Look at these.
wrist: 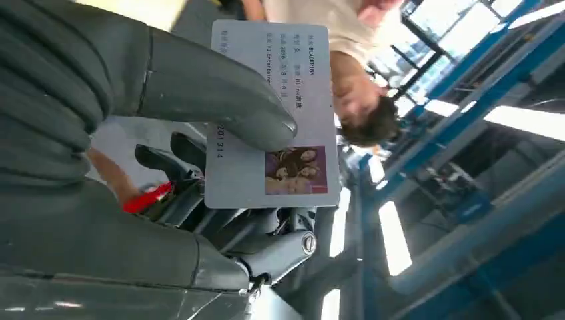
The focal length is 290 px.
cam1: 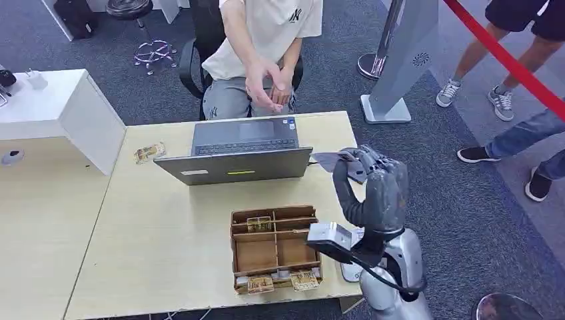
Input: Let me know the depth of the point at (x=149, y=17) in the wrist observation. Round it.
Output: 54 centimetres
